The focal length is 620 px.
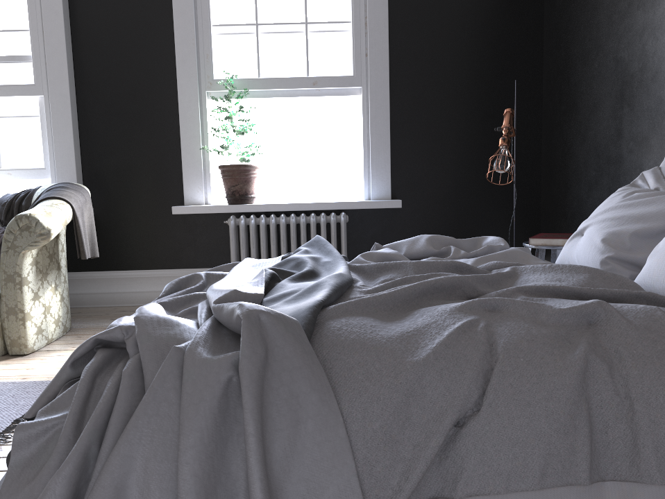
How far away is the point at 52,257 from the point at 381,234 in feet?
9.10

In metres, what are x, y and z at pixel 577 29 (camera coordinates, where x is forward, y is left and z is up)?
(4.78, -1.89, 1.69)

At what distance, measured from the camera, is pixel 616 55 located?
13.7 feet

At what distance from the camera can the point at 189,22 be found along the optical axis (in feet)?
17.4

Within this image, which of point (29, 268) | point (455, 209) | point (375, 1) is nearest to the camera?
point (29, 268)

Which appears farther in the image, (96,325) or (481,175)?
(481,175)

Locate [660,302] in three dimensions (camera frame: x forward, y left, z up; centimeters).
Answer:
(192, -103, -17)

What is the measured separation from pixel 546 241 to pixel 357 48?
265 centimetres

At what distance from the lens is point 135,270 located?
567 cm

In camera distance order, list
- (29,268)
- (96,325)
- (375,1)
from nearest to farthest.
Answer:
(29,268)
(96,325)
(375,1)

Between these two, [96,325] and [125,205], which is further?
[125,205]

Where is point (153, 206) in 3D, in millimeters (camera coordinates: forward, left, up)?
(5613, 1634, 391)

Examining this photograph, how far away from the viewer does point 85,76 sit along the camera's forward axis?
5.48m

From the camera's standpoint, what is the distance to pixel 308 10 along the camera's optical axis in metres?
5.37

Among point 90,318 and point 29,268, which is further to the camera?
point 90,318

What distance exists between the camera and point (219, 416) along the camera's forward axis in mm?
1440

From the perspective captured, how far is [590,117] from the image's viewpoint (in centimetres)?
459

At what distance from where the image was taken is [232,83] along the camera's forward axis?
5.26 metres

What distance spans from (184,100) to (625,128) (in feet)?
11.5

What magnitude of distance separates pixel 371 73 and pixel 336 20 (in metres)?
0.55

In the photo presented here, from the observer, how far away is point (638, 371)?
1573mm

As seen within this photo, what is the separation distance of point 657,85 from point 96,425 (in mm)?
3612

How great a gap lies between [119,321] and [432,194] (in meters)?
4.10
